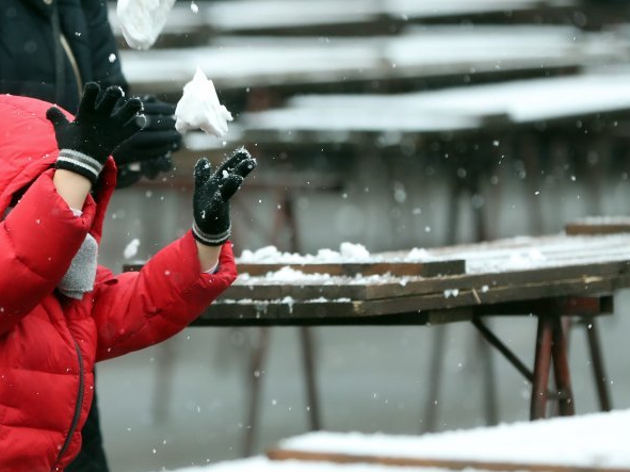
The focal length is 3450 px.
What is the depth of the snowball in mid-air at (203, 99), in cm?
797.7
